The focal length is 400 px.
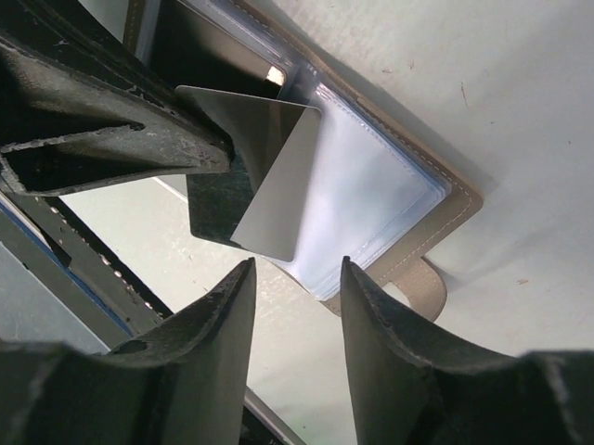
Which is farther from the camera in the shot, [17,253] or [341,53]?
[17,253]

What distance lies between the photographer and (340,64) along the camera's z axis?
143mm

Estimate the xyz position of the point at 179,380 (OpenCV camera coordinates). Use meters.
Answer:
(-0.016, 0.021, 0.054)

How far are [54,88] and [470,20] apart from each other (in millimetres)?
135

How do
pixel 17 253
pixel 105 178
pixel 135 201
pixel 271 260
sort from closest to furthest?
pixel 105 178
pixel 271 260
pixel 135 201
pixel 17 253

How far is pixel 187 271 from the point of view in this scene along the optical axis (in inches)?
10.30

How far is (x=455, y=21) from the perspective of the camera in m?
0.120

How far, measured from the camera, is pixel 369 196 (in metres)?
0.153

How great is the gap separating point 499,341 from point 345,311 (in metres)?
0.089

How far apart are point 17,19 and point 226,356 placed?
115 mm

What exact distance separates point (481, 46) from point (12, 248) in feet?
1.351

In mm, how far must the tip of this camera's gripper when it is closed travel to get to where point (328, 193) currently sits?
34

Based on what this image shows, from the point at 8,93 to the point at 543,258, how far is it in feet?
0.648

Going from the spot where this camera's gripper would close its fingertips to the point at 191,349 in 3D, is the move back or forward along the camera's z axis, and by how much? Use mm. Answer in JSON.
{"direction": "back", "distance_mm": 79}

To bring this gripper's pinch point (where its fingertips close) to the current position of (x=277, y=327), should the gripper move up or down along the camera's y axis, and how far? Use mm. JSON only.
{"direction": "down", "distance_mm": 48}

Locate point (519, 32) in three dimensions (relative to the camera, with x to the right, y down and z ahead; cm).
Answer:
(6.4, -5.5, 11.4)

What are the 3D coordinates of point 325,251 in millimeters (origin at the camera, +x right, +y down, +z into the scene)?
(13, 13, 183)

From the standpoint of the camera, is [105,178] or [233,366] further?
[105,178]

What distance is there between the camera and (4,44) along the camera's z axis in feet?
0.371

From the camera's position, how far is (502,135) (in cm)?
13.0

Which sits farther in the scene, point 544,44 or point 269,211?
point 269,211

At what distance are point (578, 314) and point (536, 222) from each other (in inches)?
1.70

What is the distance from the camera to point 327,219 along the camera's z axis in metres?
0.172

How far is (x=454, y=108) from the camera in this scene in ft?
0.436

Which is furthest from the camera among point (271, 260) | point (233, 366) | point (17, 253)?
point (17, 253)

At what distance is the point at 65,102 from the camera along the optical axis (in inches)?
5.48

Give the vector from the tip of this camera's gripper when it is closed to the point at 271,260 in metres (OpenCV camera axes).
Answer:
(-0.013, 0.002, 0.054)
